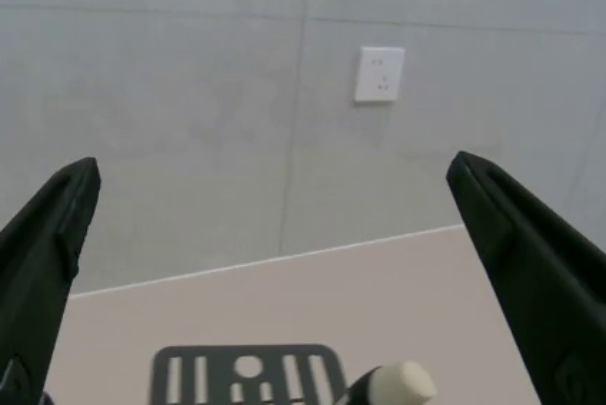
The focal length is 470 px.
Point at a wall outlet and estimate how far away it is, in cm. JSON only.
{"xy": [379, 75], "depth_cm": 76.0}
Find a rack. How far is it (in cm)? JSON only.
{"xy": [217, 387], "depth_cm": 27.6}
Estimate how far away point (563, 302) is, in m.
0.081
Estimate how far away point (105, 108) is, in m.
0.598
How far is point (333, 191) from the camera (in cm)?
82.2
